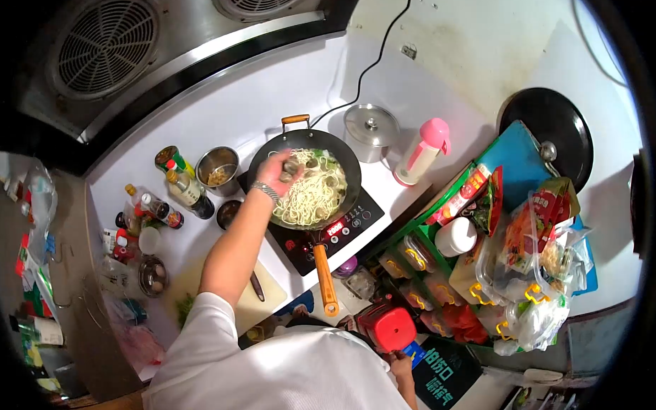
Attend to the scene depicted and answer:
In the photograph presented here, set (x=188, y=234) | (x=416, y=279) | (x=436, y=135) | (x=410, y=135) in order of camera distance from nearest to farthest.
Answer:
(x=436, y=135) < (x=188, y=234) < (x=410, y=135) < (x=416, y=279)

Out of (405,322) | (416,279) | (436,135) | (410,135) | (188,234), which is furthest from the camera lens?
(405,322)

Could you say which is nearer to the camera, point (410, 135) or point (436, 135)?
point (436, 135)

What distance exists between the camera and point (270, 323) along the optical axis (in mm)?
1162

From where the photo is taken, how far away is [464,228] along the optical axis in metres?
0.56

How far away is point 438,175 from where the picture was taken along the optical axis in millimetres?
778

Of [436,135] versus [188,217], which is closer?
[436,135]

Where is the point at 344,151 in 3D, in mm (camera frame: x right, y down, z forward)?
(52, -161, 643)

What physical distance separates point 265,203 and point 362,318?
1158mm

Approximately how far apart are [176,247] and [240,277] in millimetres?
488

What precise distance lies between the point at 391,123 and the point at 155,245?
40.20 inches

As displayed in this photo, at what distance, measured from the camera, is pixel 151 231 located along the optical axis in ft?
1.94

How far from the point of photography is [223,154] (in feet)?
2.31

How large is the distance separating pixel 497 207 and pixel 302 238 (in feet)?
1.94

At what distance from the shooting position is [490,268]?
17.60 inches

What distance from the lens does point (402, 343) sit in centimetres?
98.9

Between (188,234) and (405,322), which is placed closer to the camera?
(188,234)

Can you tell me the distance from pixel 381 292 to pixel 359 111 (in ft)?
3.36

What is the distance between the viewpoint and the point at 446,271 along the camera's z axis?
0.65 metres

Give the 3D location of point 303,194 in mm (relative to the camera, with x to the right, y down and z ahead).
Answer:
(-74, -30, 654)

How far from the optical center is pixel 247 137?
87.5 cm

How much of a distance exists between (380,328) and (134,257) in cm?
119.0

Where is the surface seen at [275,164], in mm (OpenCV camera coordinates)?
(-113, -88, 457)
